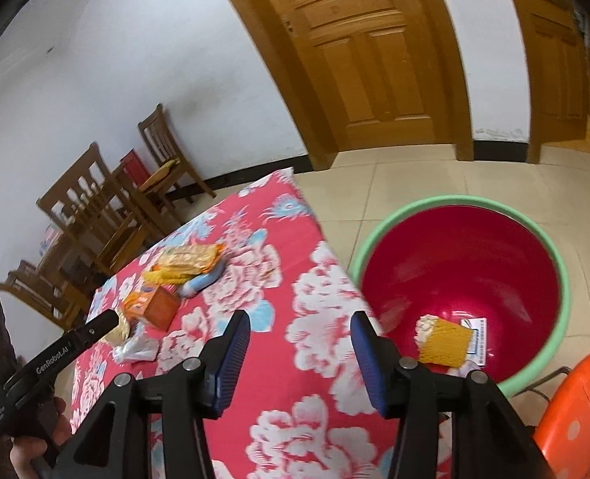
closer: the surface at x=336, y=281 or the surface at x=465, y=237: surface at x=336, y=281
the surface at x=453, y=91 camera depth (m): 0.840
less depth (the surface at x=267, y=155 vs the surface at x=332, y=64): surface at x=332, y=64
the surface at x=217, y=85 depth (m): 1.300
the surface at x=321, y=73 depth from viewpoint (m): 1.242
straight-line distance the surface at x=332, y=64 to the surface at x=453, y=91 (m): 0.696
